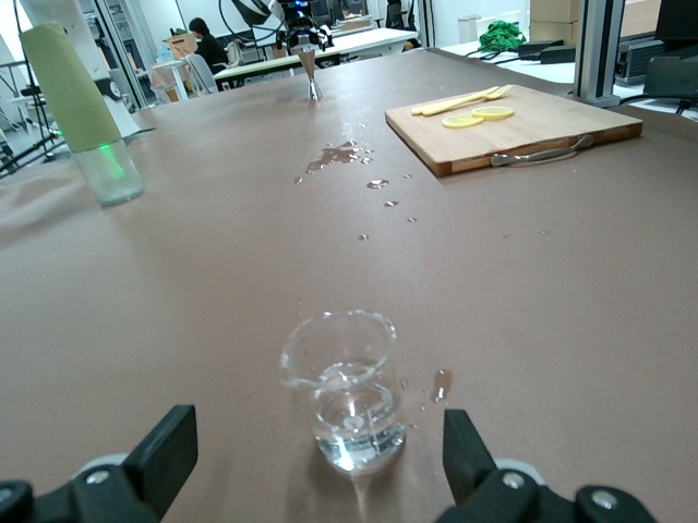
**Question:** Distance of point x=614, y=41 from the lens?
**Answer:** 58.1 cm

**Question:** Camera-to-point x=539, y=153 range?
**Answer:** 46.2 cm

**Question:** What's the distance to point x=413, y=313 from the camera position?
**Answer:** 27.8 cm

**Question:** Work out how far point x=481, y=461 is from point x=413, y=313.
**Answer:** 16.5 cm

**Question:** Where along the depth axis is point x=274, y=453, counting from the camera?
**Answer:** 20.5 cm

